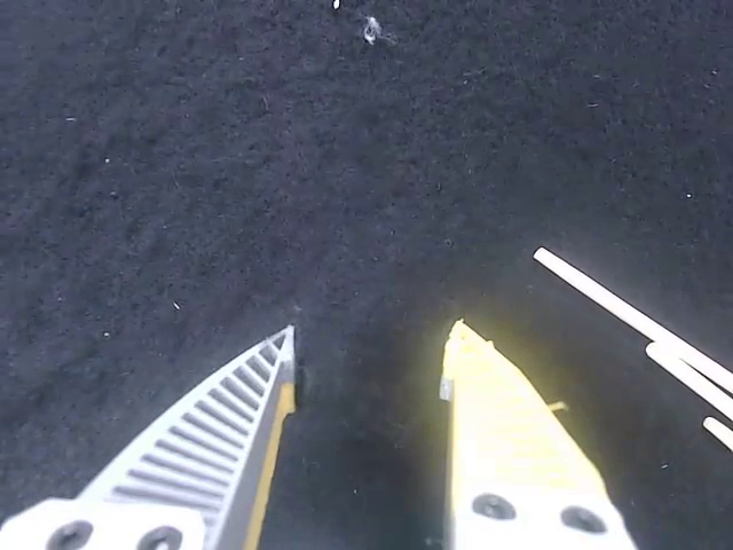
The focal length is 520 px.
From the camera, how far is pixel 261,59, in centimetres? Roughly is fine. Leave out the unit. 19
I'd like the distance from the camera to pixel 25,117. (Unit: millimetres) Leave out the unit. 173
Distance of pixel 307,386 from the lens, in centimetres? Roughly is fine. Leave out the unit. 16
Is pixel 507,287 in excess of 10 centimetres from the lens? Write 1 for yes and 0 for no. 1
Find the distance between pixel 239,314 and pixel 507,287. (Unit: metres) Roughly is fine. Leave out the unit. 0.09
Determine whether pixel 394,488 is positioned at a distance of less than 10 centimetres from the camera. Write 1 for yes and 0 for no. 0
